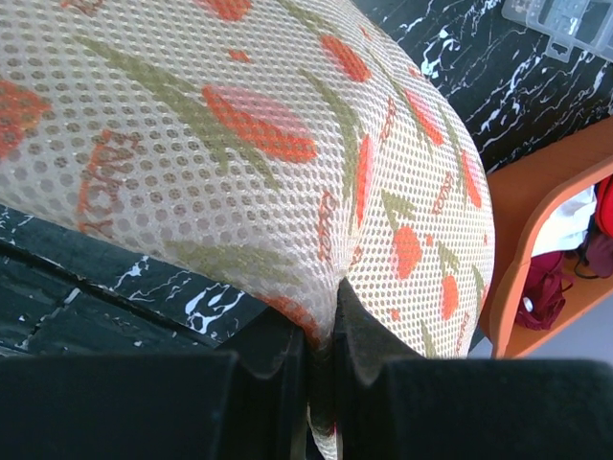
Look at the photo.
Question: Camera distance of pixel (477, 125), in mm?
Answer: ~431mm

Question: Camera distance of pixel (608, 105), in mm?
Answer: ~540mm

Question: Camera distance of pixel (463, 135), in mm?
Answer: ~207mm

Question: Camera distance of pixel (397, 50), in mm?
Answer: ~187mm

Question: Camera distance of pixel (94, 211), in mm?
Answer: ~87mm

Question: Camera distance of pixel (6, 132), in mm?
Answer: ~84mm

